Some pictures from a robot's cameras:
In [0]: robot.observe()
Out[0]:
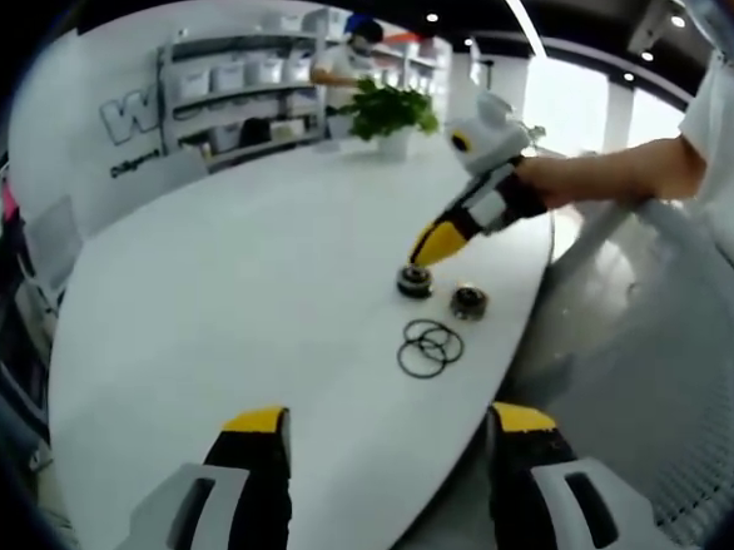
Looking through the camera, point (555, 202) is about 23.3 cm away.
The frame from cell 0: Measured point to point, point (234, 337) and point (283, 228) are 24.8 cm apart.
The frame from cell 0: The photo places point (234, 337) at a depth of 24.9 cm.
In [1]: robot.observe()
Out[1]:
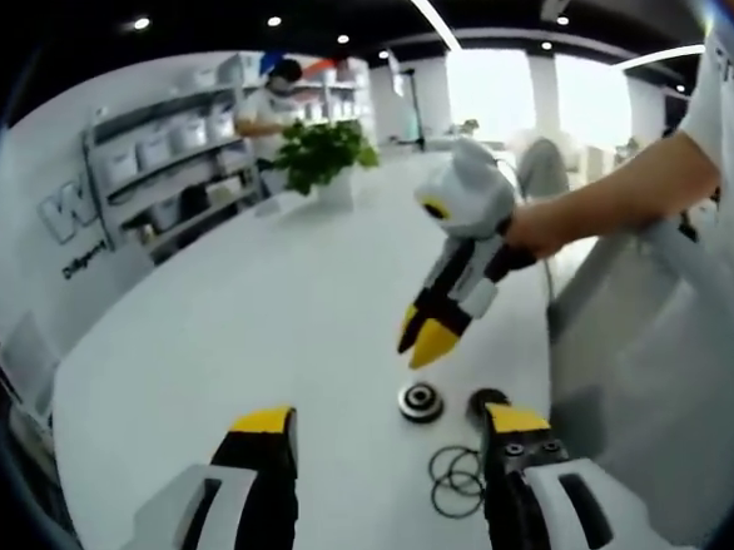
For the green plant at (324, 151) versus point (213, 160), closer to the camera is the green plant at (324, 151).
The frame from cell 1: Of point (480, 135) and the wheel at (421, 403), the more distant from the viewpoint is point (480, 135).
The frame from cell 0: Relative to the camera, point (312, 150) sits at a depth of 113.0 cm.
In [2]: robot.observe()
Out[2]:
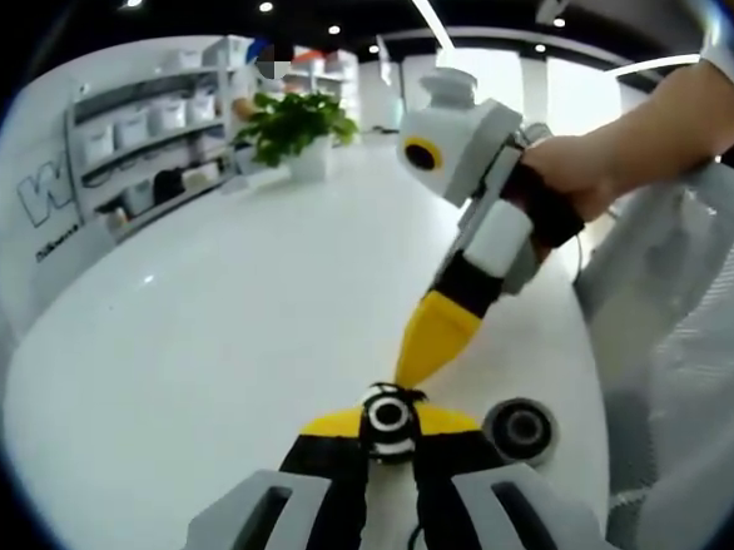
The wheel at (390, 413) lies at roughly 11.8 cm from the camera.
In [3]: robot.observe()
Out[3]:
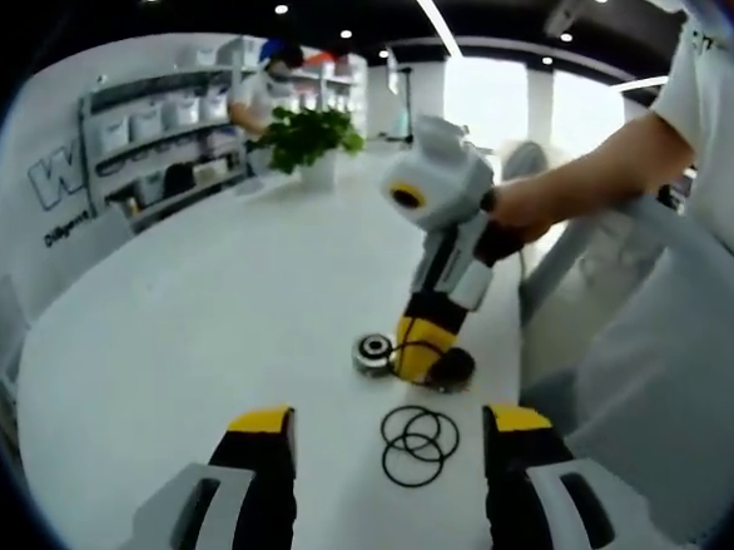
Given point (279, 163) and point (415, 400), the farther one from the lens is point (279, 163).
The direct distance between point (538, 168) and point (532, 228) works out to 88.2 cm.
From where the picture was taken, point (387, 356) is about 21.7 cm away.
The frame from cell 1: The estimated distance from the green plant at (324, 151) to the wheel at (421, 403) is 74.6 cm.
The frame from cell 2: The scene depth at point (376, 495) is 9.6 cm.
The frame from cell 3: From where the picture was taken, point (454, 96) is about 387.3 cm away.
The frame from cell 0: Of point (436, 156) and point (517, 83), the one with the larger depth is point (517, 83).
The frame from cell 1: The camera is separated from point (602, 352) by 19.0 cm.
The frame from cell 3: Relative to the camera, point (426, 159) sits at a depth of 17.4 cm.
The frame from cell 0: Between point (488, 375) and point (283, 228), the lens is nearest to point (488, 375).
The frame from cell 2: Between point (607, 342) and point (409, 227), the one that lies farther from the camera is point (409, 227).
